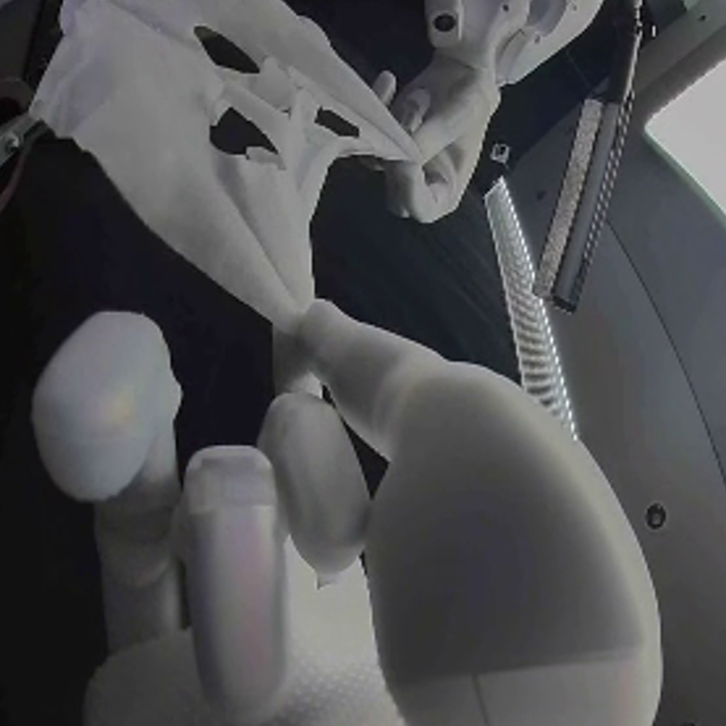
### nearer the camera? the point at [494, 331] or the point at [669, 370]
The point at [669, 370]

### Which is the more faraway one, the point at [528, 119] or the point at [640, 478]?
The point at [528, 119]

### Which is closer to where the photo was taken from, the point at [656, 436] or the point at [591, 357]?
The point at [656, 436]

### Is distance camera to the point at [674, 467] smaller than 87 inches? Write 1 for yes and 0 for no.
1

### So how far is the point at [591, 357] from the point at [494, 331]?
21.3 inches

